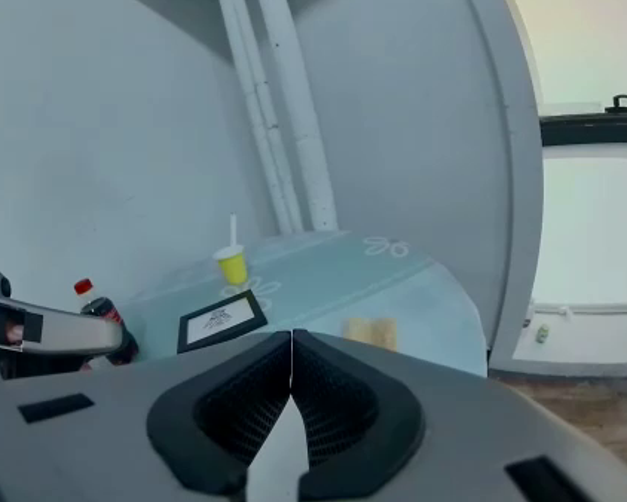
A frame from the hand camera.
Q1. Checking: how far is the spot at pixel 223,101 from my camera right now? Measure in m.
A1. 0.867 m.

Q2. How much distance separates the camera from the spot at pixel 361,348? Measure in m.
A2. 0.095 m.

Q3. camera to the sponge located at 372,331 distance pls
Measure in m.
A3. 0.297 m.

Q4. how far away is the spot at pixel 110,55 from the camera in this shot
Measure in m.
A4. 0.448 m.

